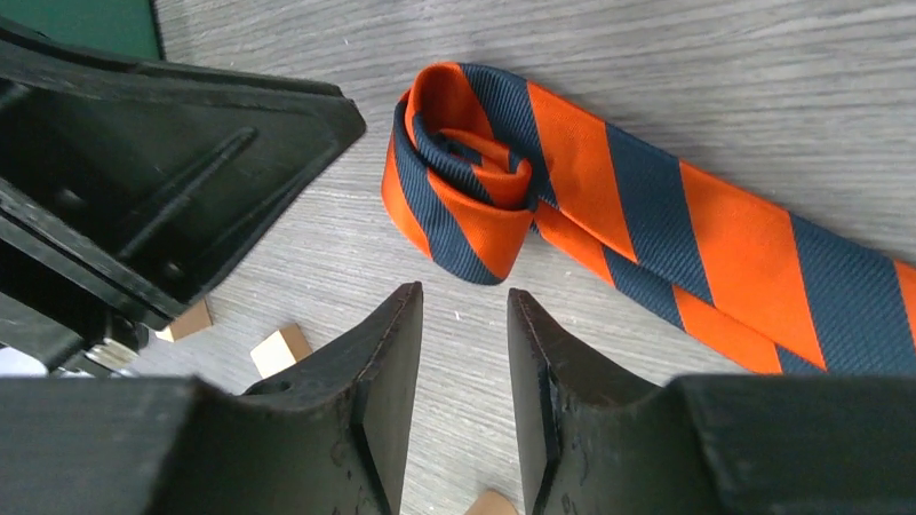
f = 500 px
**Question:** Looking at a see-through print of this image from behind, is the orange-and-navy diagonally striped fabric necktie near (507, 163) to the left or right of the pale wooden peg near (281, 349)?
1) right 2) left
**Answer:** 2

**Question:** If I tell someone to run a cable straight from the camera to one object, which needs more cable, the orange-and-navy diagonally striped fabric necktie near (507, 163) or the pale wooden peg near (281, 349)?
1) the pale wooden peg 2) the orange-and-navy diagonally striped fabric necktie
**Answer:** 1

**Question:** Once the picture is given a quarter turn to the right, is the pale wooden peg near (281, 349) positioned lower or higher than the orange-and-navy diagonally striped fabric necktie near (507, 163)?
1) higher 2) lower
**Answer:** 1

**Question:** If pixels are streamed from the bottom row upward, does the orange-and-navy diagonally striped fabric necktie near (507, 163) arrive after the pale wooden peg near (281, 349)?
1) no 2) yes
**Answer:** 2

